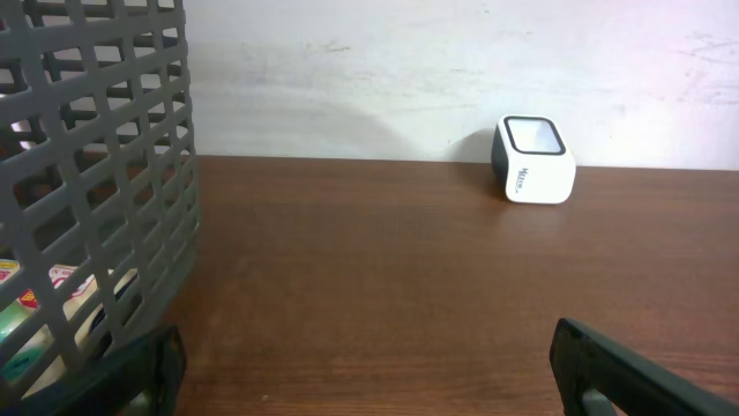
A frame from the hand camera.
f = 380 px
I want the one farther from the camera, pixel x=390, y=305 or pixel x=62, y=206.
pixel x=390, y=305

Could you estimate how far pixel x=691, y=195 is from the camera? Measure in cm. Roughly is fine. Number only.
56

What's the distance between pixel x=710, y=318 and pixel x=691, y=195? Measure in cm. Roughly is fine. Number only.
30

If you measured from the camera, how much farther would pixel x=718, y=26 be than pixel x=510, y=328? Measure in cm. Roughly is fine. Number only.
21

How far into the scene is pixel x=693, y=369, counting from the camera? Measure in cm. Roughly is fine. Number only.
30

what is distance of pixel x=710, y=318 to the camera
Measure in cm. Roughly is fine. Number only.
34

